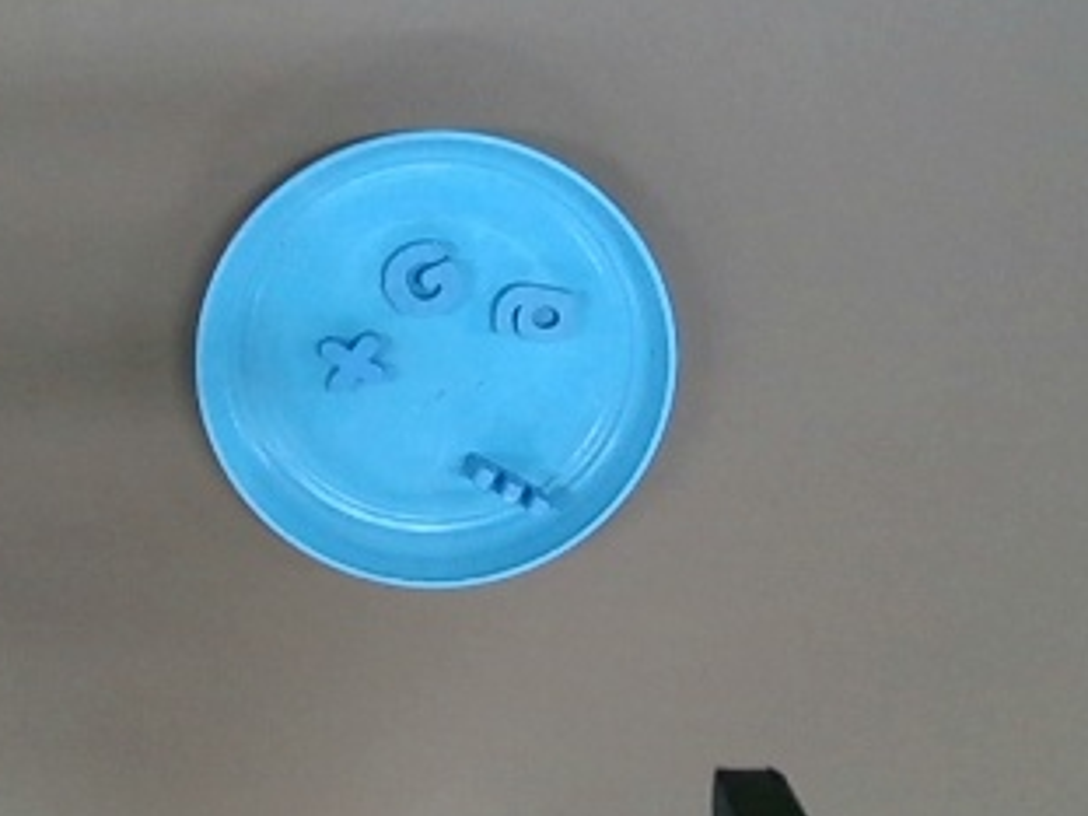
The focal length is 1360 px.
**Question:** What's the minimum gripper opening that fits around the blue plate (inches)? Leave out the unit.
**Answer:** 7.8

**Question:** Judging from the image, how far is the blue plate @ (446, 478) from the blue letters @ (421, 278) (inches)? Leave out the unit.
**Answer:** 3.6

